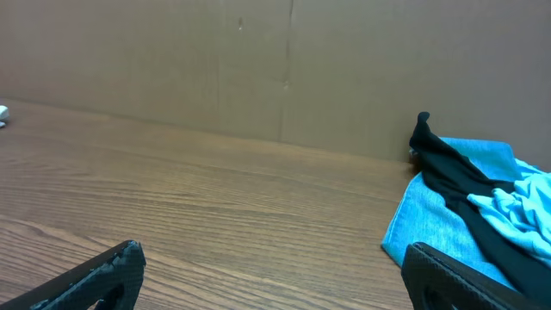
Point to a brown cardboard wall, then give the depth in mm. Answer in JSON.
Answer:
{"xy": [257, 59], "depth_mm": 578}

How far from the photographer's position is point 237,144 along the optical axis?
616 mm

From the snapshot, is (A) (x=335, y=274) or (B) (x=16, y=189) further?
(B) (x=16, y=189)

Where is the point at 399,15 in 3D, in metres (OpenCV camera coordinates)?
(0.226, -0.247, 0.494)

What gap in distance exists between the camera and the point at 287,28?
0.542 metres

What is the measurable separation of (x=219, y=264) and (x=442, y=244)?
0.286 meters

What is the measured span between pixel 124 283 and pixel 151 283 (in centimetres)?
23.9

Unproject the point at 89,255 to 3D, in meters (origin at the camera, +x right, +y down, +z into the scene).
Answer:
(-0.208, 0.115, 0.313)

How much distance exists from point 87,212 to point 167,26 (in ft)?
1.348

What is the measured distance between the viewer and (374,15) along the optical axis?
1.648 ft

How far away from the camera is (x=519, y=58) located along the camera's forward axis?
483mm

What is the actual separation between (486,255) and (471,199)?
105 millimetres

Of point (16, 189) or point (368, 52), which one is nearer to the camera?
point (16, 189)

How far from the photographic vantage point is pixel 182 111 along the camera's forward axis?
0.665 metres

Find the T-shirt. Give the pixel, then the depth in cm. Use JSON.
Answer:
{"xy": [521, 211], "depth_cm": 37.9}

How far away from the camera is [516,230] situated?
1.178 feet

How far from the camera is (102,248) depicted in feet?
1.061

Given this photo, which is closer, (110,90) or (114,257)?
(114,257)

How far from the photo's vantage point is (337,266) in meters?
0.328
